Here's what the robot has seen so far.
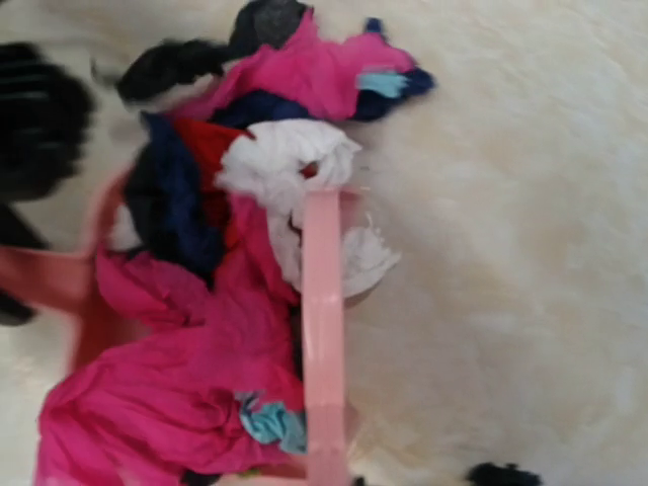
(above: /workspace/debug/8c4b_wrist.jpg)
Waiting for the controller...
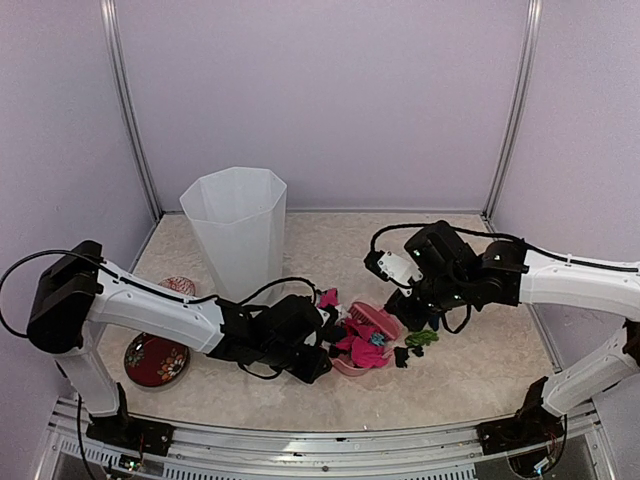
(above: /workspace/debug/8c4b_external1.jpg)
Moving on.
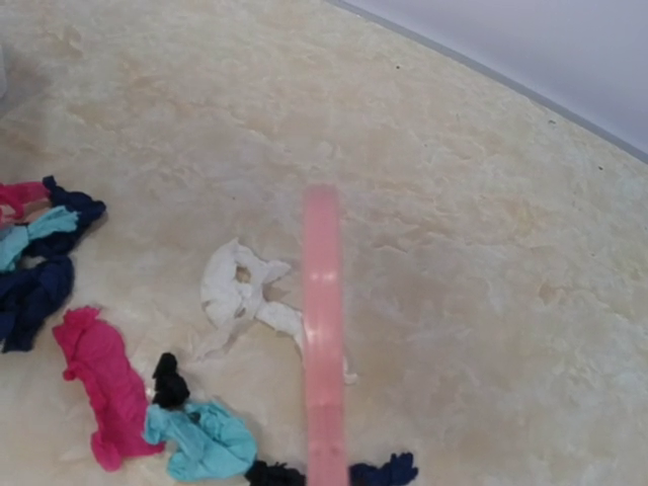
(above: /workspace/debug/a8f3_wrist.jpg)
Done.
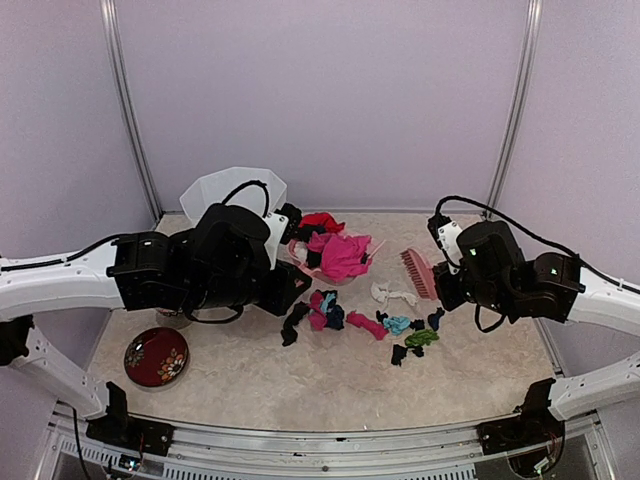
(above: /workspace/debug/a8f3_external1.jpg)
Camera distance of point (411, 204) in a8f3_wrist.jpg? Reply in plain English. The depth of point (411, 204) in a8f3_wrist.jpg is 41.9 centimeters.
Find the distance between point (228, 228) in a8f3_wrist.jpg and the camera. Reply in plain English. The distance between the lens and point (228, 228) in a8f3_wrist.jpg is 37.0 centimeters.
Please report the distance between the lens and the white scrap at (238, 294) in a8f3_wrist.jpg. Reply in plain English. The white scrap at (238, 294) in a8f3_wrist.jpg lies at roughly 33.9 centimeters from the camera.
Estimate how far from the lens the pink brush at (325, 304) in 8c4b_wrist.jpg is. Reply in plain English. The estimated depth of the pink brush at (325, 304) in 8c4b_wrist.jpg from the camera is 13.0 centimeters.
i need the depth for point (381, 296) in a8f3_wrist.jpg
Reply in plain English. The z-distance from the camera to point (381, 296) in a8f3_wrist.jpg is 37.0 centimeters.
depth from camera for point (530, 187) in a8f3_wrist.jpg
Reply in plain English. From the lens, point (530, 187) in a8f3_wrist.jpg is about 46.2 centimeters away.
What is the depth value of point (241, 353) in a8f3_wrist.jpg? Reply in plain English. Looking through the camera, point (241, 353) in a8f3_wrist.jpg is about 32.6 centimeters away.
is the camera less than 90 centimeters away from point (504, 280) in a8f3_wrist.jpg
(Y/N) Y
